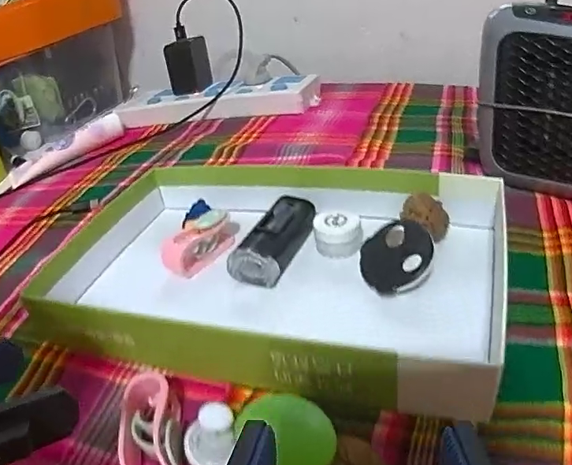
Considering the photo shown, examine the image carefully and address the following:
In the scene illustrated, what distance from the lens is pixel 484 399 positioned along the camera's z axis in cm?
15.9

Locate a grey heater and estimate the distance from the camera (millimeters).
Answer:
[565,98], 261 millimeters

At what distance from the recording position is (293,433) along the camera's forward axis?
0.475 ft

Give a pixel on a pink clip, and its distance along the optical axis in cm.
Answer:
(144, 425), 18.2 cm

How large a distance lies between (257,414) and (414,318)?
105 millimetres

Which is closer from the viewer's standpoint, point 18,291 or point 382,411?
point 382,411

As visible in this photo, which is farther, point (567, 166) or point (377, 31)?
point (377, 31)

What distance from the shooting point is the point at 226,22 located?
0.667m

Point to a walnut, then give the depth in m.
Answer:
[426, 214], 0.257 m

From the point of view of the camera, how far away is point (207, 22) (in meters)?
0.675

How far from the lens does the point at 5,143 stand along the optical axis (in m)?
0.640

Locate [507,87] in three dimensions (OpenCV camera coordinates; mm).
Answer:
(139, -99, 282)

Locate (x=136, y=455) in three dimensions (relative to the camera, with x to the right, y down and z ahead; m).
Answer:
(-0.064, 0.089, 0.178)

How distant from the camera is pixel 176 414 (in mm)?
188

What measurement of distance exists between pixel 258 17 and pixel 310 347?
593 mm

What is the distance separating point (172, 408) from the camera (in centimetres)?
18.7

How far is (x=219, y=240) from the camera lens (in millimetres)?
300

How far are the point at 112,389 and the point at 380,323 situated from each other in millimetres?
135

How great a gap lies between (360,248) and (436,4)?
45.2cm

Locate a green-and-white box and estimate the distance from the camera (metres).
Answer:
(270, 362), 0.187 metres

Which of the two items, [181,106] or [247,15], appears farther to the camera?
[247,15]

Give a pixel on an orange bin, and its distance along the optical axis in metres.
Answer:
(37, 11), 0.525 metres
